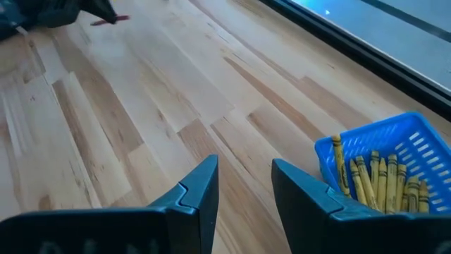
**After the gripper moves 90 millimetres in its pointing direction, are the fingertips beyond the point level with the yellow crayon at <359, 159>?
a) No
b) Yes**
a

**Which sideways move, left or right, gets the gripper away from the blue basket at <403, 135>?
a) left
b) right**
a

**If the gripper wants to line up with the yellow crayon at <359, 159>, which way should it move laterally?
a) left
b) right**
b

